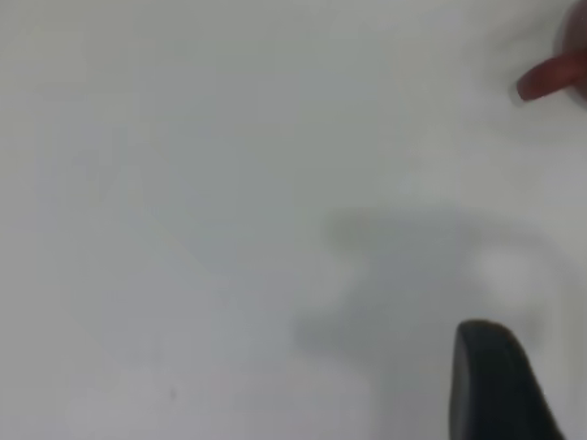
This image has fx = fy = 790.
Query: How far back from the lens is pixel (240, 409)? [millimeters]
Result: approx. 596mm
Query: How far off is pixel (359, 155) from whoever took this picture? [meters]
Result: approx. 0.581m
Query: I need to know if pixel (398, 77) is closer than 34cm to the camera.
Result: no
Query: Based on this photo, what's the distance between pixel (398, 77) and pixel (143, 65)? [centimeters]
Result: approx. 19.7cm
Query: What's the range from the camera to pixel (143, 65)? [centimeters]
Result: approx. 61.4cm
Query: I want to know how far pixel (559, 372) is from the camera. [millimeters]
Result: approx. 552mm
